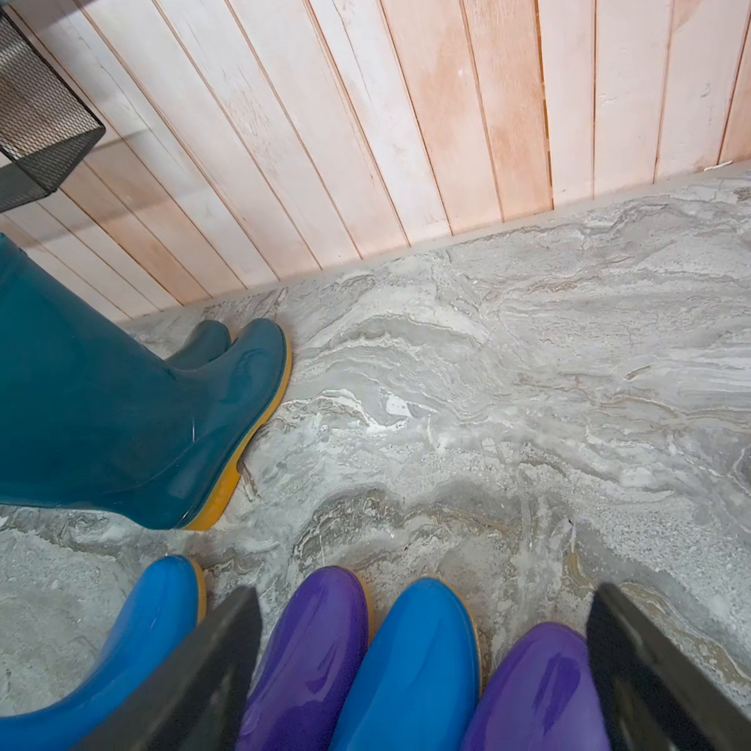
In the hand cam, gripper up or down to aim squarely at the purple glossy rubber boot at pixel x=320, y=637?
[A] down
[B] up
=> A
Check the distance from my fingertips to the outermost teal boot at pixel x=10, y=402.
[A] 688 millimetres
[B] 354 millimetres
=> B
Operator check: the purple glossy rubber boot at pixel x=320, y=637 left or right of TCP?
[A] right
[B] left
=> B
